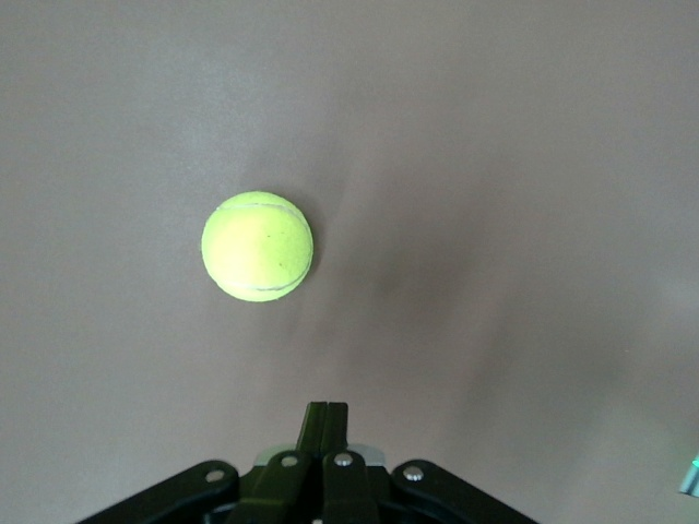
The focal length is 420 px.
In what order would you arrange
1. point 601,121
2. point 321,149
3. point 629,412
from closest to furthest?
1. point 321,149
2. point 601,121
3. point 629,412

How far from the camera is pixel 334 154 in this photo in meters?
0.284

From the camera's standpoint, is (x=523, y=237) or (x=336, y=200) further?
(x=523, y=237)

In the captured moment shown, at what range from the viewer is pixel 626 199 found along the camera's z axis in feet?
1.042

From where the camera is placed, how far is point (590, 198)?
1.029 feet

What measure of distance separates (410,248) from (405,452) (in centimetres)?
16.3

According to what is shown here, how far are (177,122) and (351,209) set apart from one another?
124 mm

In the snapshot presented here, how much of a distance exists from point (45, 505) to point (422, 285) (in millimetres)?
315

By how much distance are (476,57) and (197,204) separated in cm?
21.2

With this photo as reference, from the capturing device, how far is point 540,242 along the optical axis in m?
0.315

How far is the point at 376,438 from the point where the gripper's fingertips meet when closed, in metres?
0.180

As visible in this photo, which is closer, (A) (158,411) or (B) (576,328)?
(A) (158,411)

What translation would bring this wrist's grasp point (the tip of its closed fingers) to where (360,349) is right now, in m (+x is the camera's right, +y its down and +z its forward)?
(0.016, -0.001, 0.148)

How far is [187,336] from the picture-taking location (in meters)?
0.294

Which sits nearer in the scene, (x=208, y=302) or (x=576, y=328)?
(x=208, y=302)

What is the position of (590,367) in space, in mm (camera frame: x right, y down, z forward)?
(193, 82, 341)

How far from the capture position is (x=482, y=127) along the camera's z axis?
294 mm

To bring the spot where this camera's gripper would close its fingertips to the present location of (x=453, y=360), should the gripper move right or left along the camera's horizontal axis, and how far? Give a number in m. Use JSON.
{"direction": "right", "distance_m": 0.088}

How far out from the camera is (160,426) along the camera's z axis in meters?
0.303

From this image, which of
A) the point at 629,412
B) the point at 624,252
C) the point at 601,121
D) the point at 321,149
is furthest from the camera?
the point at 629,412

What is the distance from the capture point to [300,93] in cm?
27.4

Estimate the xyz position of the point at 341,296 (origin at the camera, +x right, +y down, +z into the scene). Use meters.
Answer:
(-0.008, 0.021, 0.303)

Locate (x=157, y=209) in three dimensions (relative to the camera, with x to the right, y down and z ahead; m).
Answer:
(-0.128, -0.038, 0.276)

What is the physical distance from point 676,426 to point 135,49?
1.660ft

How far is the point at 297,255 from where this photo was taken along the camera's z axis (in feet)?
0.843

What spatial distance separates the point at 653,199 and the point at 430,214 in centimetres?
17.7

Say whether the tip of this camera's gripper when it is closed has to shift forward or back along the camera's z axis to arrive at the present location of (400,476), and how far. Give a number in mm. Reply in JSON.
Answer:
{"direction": "back", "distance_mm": 55}
